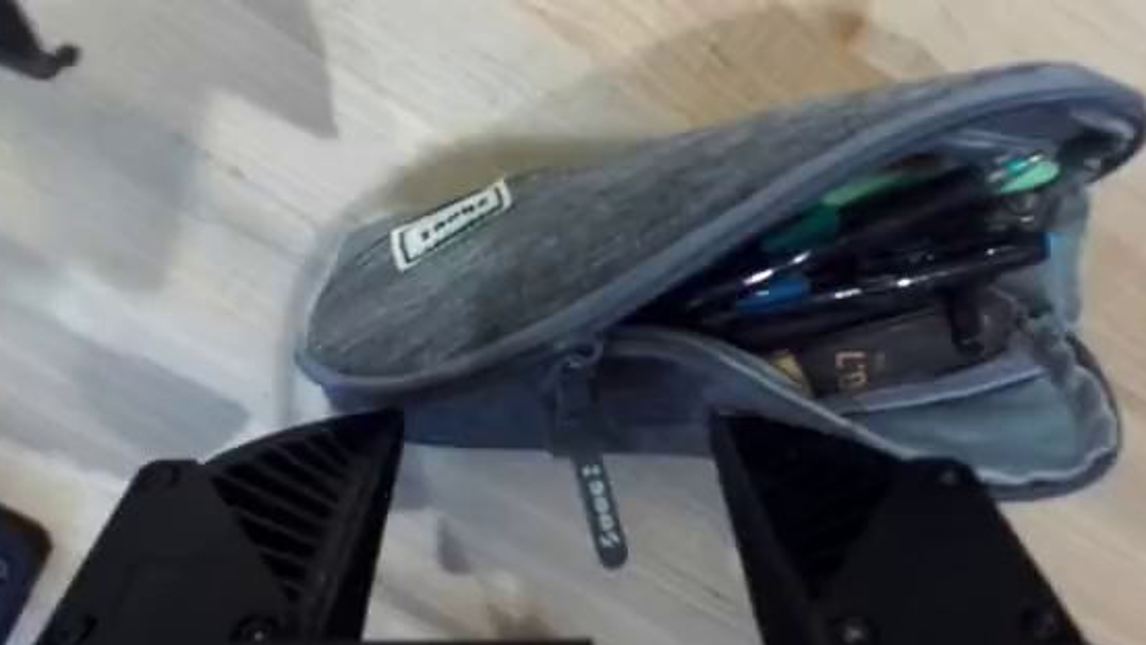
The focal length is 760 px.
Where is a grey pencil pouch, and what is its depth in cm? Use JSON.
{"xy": [479, 328], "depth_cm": 19.0}
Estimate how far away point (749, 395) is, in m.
0.192
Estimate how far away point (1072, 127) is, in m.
0.188
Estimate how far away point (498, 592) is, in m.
0.285
